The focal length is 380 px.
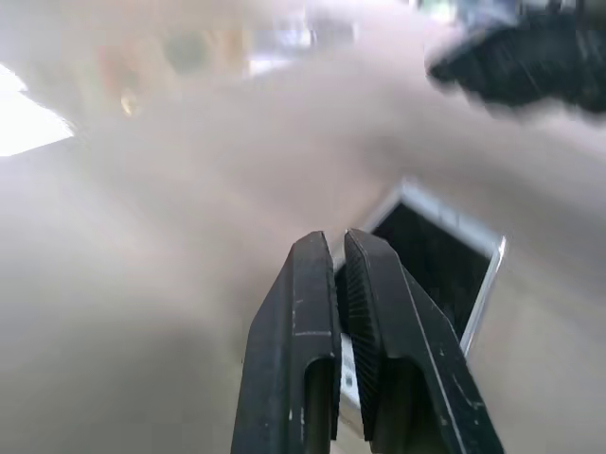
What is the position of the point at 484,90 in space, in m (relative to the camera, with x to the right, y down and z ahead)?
(0.070, -0.053, 0.143)

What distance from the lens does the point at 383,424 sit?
0.064m

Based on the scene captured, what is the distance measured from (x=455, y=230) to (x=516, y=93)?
6.1 centimetres

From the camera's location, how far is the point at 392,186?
179mm

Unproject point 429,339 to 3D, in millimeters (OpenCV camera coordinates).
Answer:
(21, 18, 61)

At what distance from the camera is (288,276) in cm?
7.4

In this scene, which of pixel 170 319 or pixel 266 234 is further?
pixel 266 234

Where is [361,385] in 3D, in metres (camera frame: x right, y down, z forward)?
(0.011, 0.029, 0.068)

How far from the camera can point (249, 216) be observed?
139mm

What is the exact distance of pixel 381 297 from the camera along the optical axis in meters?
0.067

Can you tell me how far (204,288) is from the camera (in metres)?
0.114

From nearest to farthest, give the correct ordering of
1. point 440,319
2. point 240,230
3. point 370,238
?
point 440,319 → point 370,238 → point 240,230

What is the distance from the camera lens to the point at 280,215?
5.69 inches

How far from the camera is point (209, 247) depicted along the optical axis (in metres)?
0.125

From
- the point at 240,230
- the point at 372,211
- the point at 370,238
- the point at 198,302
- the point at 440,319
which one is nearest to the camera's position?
the point at 440,319

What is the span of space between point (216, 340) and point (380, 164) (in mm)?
125

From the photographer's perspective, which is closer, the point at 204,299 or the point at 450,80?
the point at 204,299

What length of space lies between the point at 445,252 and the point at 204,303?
10.1 centimetres

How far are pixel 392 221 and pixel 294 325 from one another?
0.358 feet

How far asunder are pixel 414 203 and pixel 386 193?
0.045 feet

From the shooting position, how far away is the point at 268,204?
0.481ft

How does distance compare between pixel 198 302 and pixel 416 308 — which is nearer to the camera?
pixel 416 308
